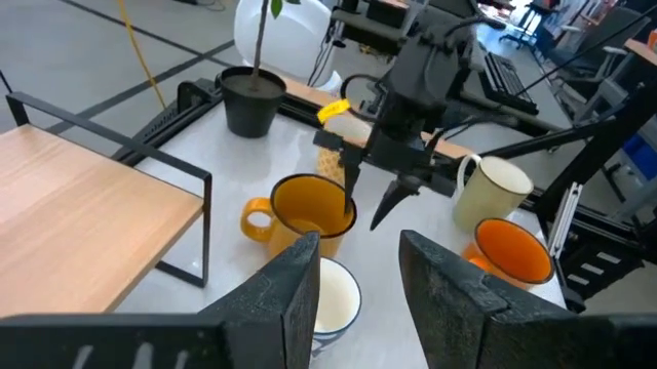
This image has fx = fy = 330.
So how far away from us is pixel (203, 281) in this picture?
Somewhere near 39.4 centimeters.

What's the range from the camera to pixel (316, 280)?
Close to 9.0 centimeters.

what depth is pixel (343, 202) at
45.6 centimeters, roughly.

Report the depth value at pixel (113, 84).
Around 211.4 centimeters.

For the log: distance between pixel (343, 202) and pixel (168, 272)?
Around 23.5 centimeters.

